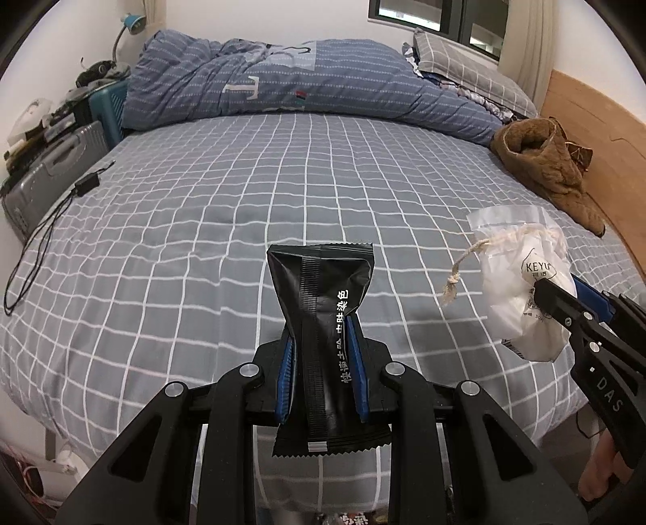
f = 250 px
1. In the actual world, the grey checked bed at (242,202) is how far from the rolled blue duvet at (283,80), in centimeters? Digits only.
56.7
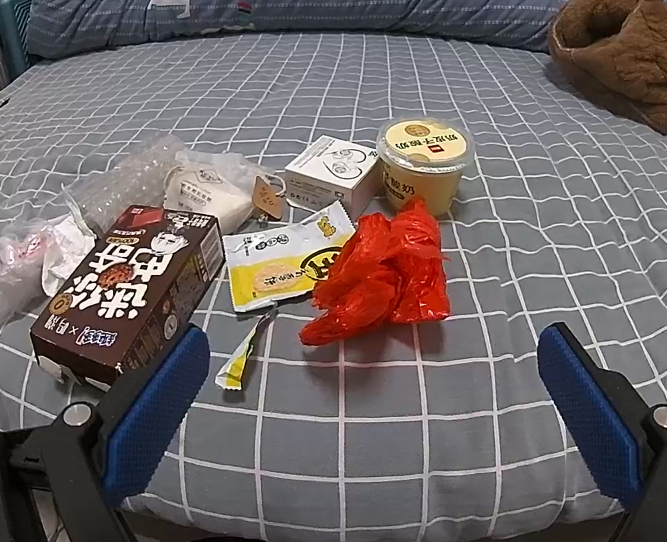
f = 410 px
2. In the actual world, the brown jacket at (661,74) is how far from the small white box at (330,178), in centimeters? Digits only.
57.8
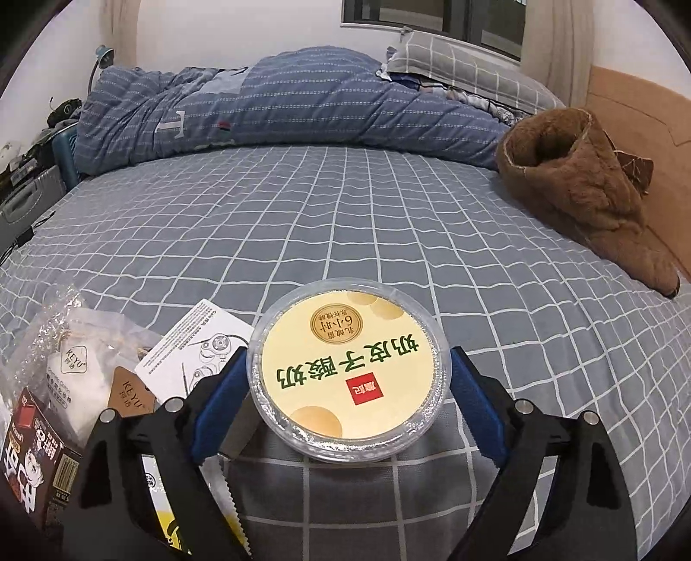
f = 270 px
3. In the actual world, the quilted blue striped duvet at (281,103) is how far from the yogurt tub at (348,371), in centimeters? Digits only.
66.9
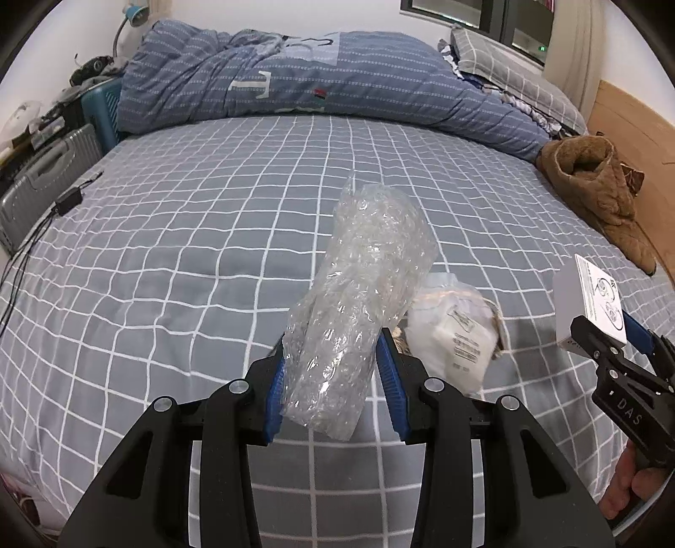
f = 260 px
4. In the actual world, the spot at pixel (137,123) is how far from the spot at pixel (511,137), in centimeters? Digits only.
118.0
